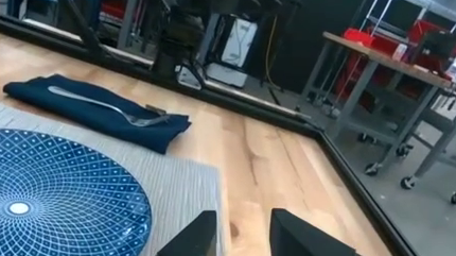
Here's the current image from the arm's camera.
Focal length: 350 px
Input: What's the range from the camera to the plate at (10, 211)?
A. 1.036 m B. 0.275 m C. 0.142 m D. 0.534 m
Output: B
Input: What's the range from the camera to the grey woven fabric placemat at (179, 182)?
A. 0.804 m B. 0.421 m C. 0.116 m D. 0.221 m
Output: B
Input: Which direction and how far sideways to align the fingertips with the plate at (10, 211)?
A. 0.170 m to the left B. 0.170 m to the right
Output: A
Input: What left-right shift would put the TCP in line with the grey woven fabric placemat?
A. 0.046 m to the right B. 0.046 m to the left
Output: B
